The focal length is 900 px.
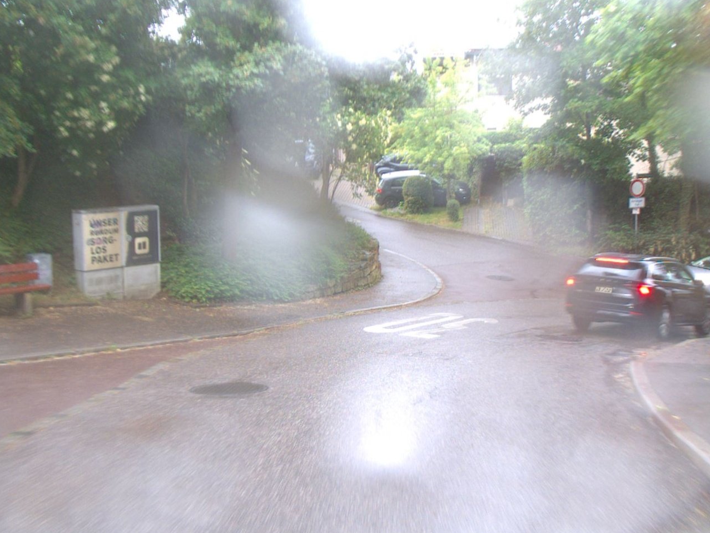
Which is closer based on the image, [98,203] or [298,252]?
[98,203]

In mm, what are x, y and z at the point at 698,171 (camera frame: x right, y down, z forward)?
(11772, -3112, 30316)

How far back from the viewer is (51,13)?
13.2 m

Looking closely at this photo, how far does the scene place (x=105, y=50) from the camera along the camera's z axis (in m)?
14.4

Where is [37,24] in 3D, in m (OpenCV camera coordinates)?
(-4.54, -3.31, 12.97)

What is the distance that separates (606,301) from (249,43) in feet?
24.3

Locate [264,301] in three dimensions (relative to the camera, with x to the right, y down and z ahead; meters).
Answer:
(-1.76, 0.65, 17.63)

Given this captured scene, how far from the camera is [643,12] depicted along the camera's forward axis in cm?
970

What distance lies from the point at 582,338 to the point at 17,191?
1082cm

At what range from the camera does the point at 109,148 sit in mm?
16242

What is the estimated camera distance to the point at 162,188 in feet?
66.0

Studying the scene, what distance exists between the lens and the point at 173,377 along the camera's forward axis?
10.1 m

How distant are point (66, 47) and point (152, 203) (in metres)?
6.91

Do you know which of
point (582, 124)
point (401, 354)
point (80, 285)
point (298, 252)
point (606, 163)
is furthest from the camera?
point (582, 124)

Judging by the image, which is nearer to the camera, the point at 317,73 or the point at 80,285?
the point at 317,73

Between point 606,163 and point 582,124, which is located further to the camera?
point 582,124

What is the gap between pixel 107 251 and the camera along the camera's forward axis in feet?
50.8

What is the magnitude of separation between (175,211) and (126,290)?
4267mm

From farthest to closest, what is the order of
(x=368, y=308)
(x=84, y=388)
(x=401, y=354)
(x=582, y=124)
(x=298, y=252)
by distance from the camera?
(x=582, y=124), (x=298, y=252), (x=368, y=308), (x=401, y=354), (x=84, y=388)

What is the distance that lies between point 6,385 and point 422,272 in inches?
660

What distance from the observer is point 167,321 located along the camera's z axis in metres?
14.5

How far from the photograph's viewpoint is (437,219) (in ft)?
121

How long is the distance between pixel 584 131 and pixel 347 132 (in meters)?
14.9
